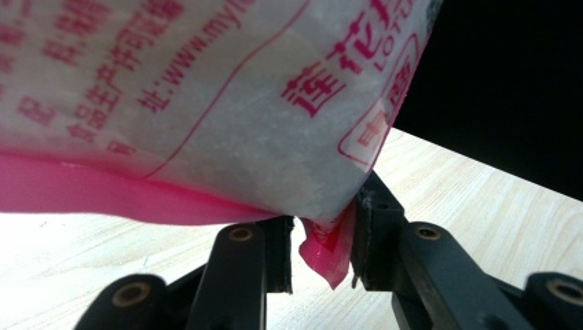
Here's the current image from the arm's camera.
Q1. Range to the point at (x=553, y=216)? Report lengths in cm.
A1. 23.4 cm.

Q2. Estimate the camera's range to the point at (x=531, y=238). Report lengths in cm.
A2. 20.8 cm.

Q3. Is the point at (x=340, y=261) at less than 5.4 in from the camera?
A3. Yep.

